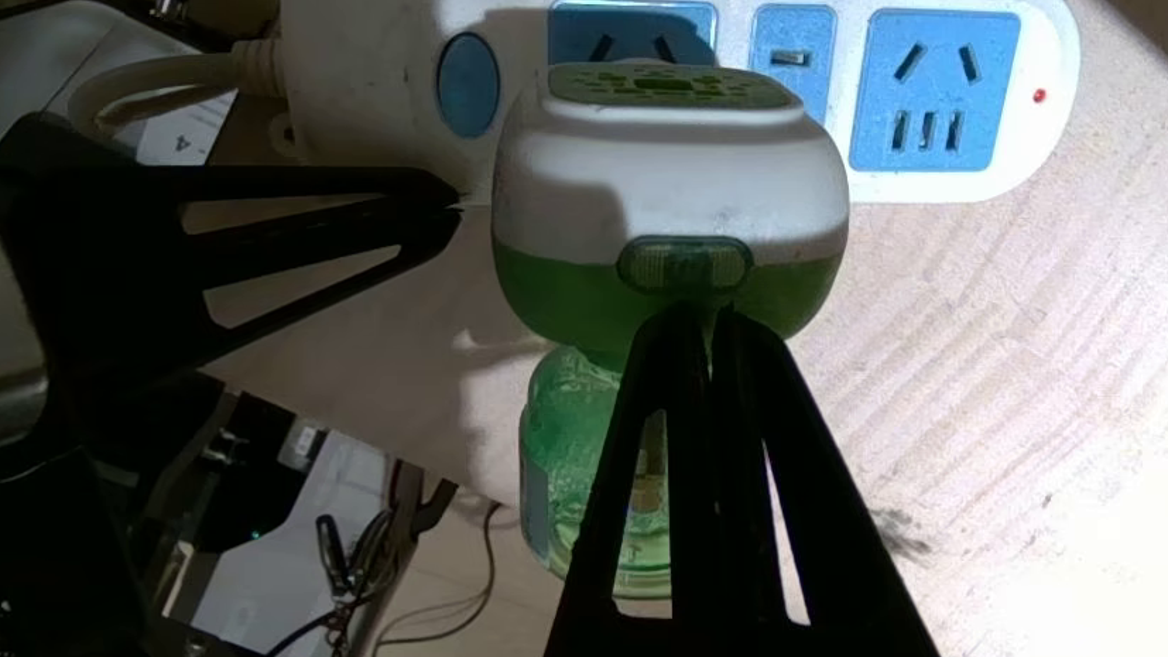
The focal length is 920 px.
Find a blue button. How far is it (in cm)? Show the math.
Position in the image: (469, 64)
Endpoints: (467, 33), (467, 137)
Apparent size = 137 - 33 = 104 px
Real size ≈ 2.0 cm
Distance = focal length × real size / apparent size = 920 × 2.0 / 104 = 17.7 cm
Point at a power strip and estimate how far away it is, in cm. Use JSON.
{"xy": [921, 43], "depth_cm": 19.8}
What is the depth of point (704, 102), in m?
0.132
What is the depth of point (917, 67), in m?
0.199
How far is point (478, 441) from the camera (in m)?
0.264
